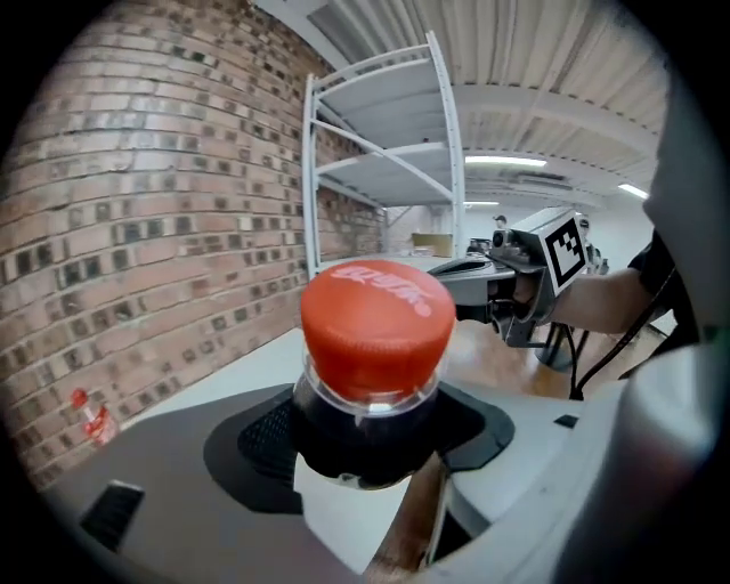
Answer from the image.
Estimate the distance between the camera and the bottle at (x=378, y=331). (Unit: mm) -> approximately 56 millimeters
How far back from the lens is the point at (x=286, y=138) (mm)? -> approximately 555 millimeters
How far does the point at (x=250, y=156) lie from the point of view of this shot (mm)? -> approximately 450 millimeters
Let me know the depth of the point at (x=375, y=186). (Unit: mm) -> approximately 872 millimeters
